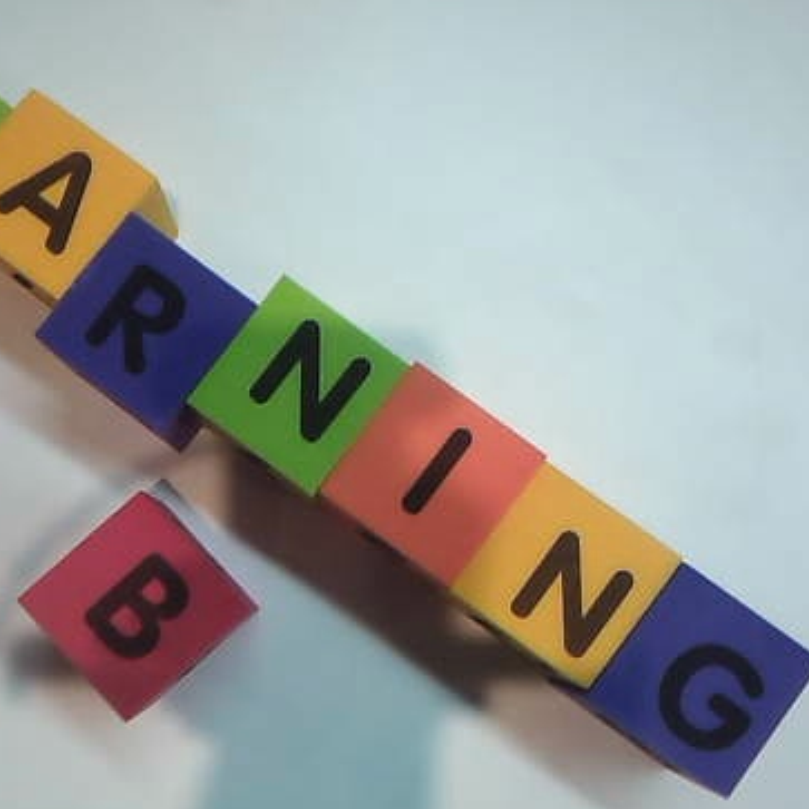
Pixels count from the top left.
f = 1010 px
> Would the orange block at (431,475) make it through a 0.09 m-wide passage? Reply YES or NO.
YES
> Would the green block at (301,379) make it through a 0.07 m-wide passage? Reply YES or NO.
YES
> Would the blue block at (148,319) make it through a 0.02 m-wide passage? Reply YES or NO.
NO
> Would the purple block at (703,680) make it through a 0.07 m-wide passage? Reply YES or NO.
YES
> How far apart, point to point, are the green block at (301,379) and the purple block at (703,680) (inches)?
about 5.9 in
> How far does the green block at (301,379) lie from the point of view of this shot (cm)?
about 31.1 cm
